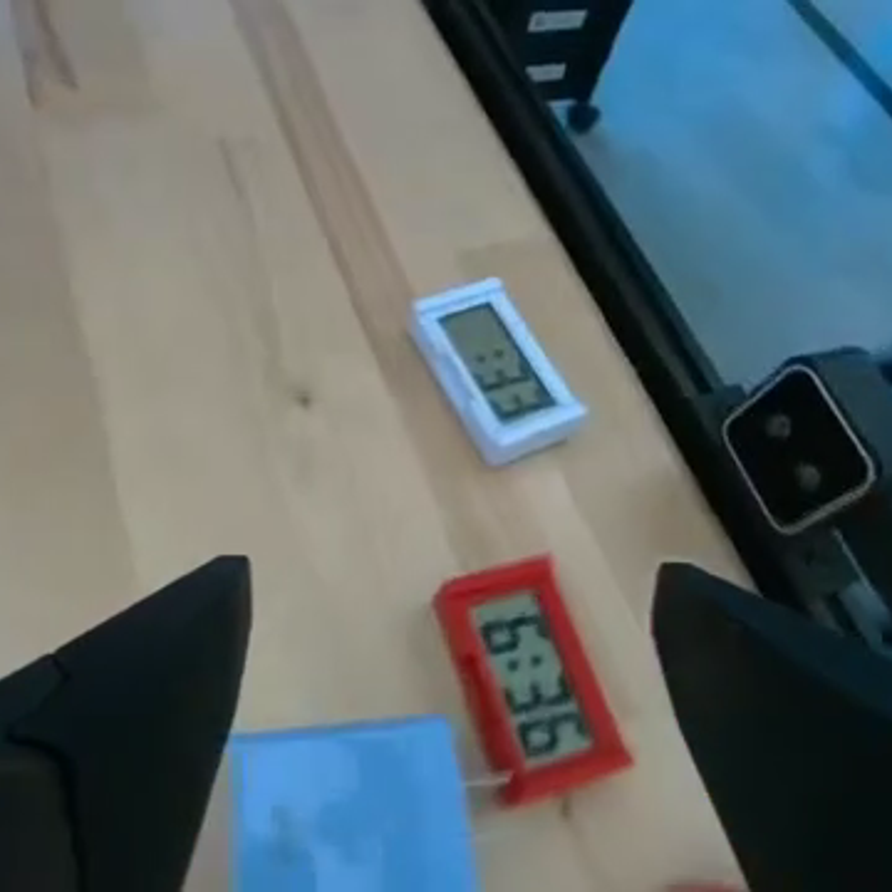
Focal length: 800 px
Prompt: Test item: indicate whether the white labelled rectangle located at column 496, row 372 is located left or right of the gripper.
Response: right

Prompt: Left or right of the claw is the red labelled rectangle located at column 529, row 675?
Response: right

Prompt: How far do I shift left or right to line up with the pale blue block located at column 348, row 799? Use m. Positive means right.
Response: -0.016

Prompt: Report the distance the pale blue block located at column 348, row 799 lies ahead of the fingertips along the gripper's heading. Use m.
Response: 0.053

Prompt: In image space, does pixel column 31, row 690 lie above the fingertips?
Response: no

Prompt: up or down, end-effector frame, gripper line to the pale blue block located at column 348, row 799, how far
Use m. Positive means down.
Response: +0.085

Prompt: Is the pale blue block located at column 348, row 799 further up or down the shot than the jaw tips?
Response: down

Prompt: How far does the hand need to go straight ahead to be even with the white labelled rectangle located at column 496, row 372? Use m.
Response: 0.169

